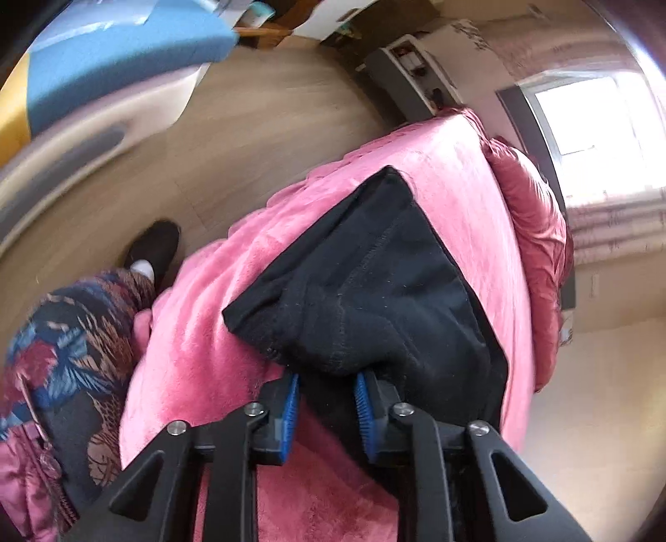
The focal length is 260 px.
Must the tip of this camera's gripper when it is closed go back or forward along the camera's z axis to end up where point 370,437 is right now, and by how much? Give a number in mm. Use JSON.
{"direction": "back", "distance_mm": 61}

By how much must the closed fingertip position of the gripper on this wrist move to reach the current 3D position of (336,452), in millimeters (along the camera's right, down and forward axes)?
(7, 69, 10)

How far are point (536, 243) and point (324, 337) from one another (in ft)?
4.03

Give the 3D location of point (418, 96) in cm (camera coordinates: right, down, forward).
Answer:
(49.7, -105.7, 102.6)

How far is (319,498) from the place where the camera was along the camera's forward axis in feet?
0.40

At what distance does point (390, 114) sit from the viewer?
123.8 centimetres

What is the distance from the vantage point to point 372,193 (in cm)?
18.7

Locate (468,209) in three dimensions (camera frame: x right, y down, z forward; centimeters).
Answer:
(25.9, -14.8, 39.7)

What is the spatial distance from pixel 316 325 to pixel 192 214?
55.8cm

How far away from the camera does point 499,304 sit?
441mm

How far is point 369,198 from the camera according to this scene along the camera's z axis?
7.22 inches

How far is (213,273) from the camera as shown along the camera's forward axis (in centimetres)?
14.8

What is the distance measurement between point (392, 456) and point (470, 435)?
0.080ft

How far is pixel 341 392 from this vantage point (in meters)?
0.11

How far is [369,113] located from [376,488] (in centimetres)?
143.8

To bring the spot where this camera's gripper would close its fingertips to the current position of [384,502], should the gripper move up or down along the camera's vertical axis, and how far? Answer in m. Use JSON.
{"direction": "down", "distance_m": 0.152}

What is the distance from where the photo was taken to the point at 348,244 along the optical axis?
16.1 cm

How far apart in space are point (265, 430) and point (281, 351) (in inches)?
1.60

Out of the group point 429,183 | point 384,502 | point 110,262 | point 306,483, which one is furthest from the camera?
point 110,262

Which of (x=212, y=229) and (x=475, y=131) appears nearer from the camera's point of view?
(x=212, y=229)

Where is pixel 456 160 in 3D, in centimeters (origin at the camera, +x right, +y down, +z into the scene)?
(27.0, -27.0, 43.0)

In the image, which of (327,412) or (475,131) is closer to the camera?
(327,412)

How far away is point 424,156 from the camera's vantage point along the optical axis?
326 millimetres

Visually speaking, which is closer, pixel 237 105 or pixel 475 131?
pixel 237 105

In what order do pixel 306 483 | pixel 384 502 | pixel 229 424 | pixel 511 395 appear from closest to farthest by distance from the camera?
pixel 229 424, pixel 306 483, pixel 384 502, pixel 511 395

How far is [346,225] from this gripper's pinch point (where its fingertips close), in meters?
0.09

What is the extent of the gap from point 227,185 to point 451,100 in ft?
4.59
